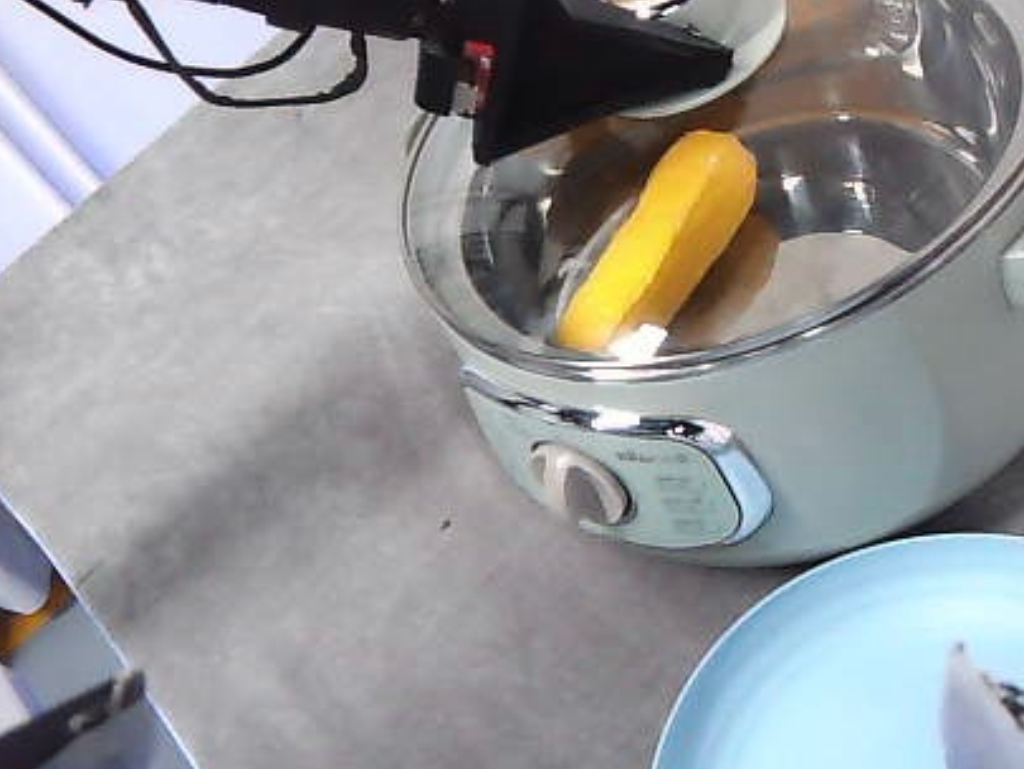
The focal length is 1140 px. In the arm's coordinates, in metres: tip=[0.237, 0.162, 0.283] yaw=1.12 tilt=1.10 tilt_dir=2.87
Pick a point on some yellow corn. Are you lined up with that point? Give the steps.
Yellow corn: at (658, 241)
Going straight down, the gripper lands: below the picture
Error right in the picture ~ -0.016 m
Error up in the picture ~ 0.303 m
Picture right, in the arm's axes = (cos(yaw), sin(yaw)) = (cos(1.12), sin(1.12)) = (0.436, 0.900)
Picture up, in the arm's axes = (-sin(yaw), cos(yaw)) = (-0.900, 0.436)
Move = error right * picture right + error up * picture up = -0.016 * (0.436, 0.900) + 0.303 * (-0.900, 0.436) = (-0.280, 0.118) m
New position = tip + move = (0.237, 0.162) + (-0.280, 0.118) = (-0.043, 0.280) m
Length of the move = sqrt((-0.280)**2 + 0.118**2) = 0.304 m
Lined up (within 0.02 m)? 0.304 >= 0.02, so no
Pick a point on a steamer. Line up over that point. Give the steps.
Steamer: at (868, 438)
Going straight down, the gripper lands: below the picture
Error right in the picture ~ 0.047 m
Error up in the picture ~ 0.181 m
Picture right, in the arm's axes = (cos(yaw), sin(yaw)) = (cos(1.12), sin(1.12)) = (0.436, 0.900)
Picture up, in the arm's axes = (-sin(yaw), cos(yaw)) = (-0.900, 0.436)
Move = error right * picture right + error up * picture up = 0.047 * (0.436, 0.900) + 0.181 * (-0.900, 0.436) = (-0.142, 0.121) m
New position = tip + move = (0.237, 0.162) + (-0.142, 0.121) = (0.095, 0.283) m
Length of the move = sqrt((-0.142)**2 + 0.121**2) = 0.187 m
Already lined up (within 0.02 m)? 0.187 >= 0.02, so no
